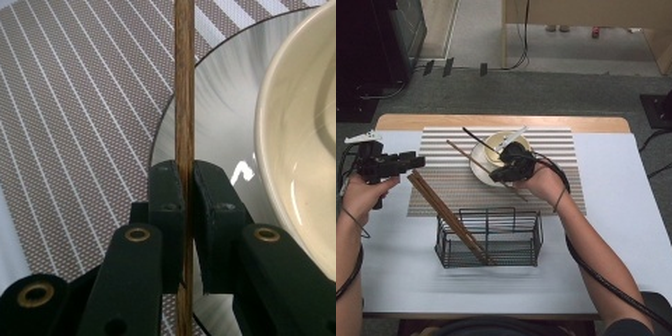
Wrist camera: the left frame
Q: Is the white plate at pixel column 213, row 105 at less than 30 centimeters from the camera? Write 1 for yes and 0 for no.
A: 1
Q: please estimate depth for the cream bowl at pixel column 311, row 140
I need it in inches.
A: 5.5 inches.
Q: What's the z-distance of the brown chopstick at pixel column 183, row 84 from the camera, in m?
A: 0.089 meters.
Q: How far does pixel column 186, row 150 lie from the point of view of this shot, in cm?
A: 8.9 centimeters.
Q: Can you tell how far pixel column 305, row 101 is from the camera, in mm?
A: 129 millimeters.
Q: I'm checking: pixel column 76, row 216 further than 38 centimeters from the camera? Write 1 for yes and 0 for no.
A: 0
